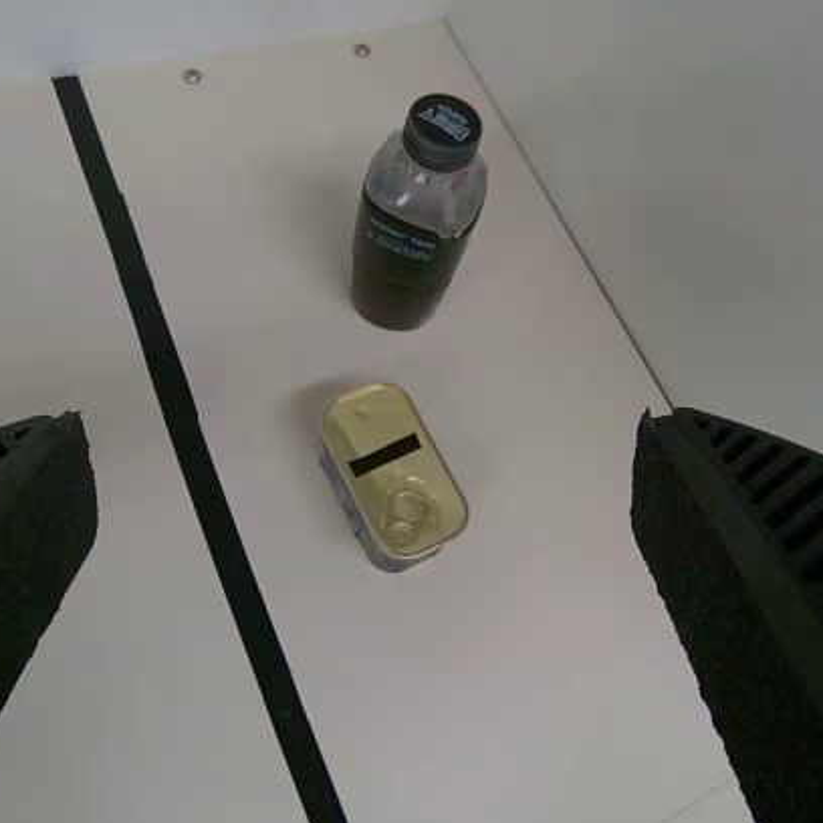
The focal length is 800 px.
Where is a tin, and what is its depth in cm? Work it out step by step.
Position in the image: (390, 473)
Edge pixels: (344, 395), (431, 556)
Apparent size = sqrt((431 - 344)^2 + (556 - 395)^2) = 183 px
Physical size ≈ 10.3 cm
Depth = focal length * physical size / apparent size = 800 * 10.3 / 183 = 45.0 cm
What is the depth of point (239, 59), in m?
0.62
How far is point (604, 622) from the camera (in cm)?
47.2
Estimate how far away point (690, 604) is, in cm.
9.3
